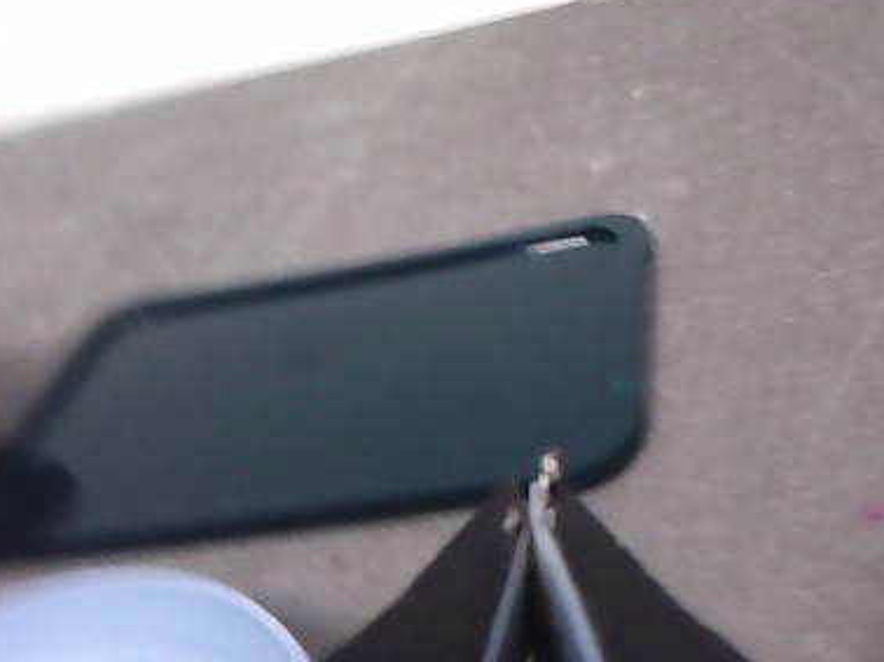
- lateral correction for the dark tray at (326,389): Left.
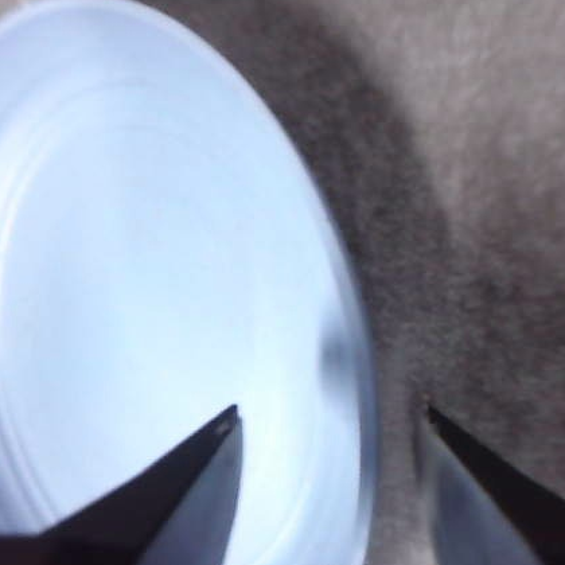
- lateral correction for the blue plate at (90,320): Left.
